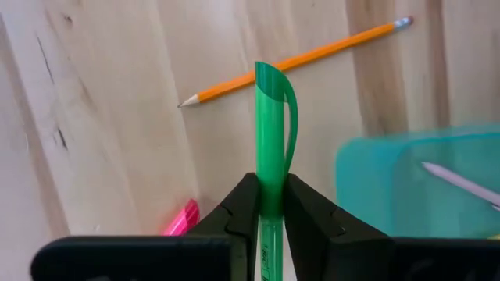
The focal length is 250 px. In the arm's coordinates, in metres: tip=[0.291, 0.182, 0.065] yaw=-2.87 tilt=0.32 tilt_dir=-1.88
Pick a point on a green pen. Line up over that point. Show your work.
Green pen: pixel (270, 133)
Where the gripper would land: (247, 160)
Gap right in the picture ≈ -0.007 m (measured in the arm's xy plane; from this camera angle, the point appears right of the landing spot)
Gap up in the picture ≈ 0.025 m
Picture right, in the arm's axes = (cos(yaw), sin(yaw)) = (cos(-2.87), sin(-2.87)) = (-0.963, -0.268)
Picture up, in the arm's axes = (-sin(yaw), cos(yaw)) = (0.268, -0.963)
Move = gap right × picture right + gap up × picture up = -0.007 × (-0.963, -0.268) + 0.025 × (0.268, -0.963) = (0.013, -0.022) m
Goal = tip + move = (0.291, 0.182) + (0.013, -0.022) = (0.304, 0.160) m
Distance to move = √(0.013² + (-0.022)²) = 0.026 m
Lined up before moving (within 0.02 m)? 0.026 ≥ 0.02, so no
